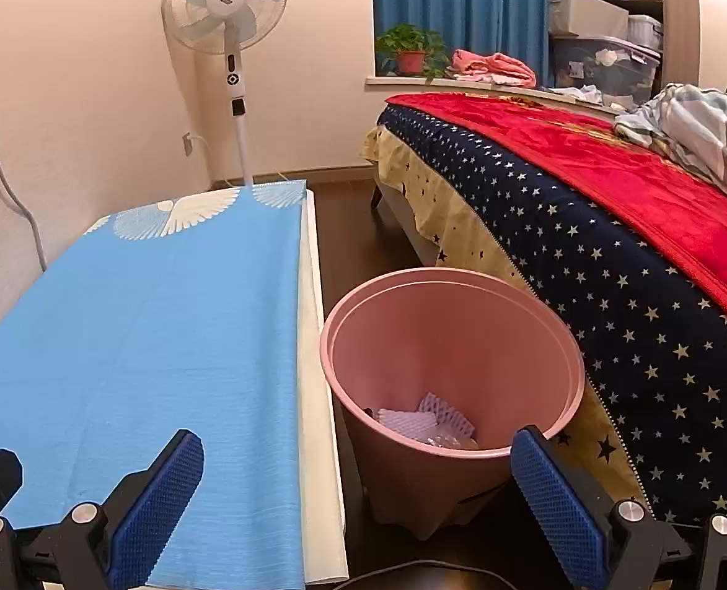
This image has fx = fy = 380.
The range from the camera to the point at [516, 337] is 41 centimeters.
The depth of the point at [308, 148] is 164 centimeters.
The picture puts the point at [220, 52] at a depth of 116 centimeters.
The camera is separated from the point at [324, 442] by 24 centimeters.
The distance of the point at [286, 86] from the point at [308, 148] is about 31 centimeters.
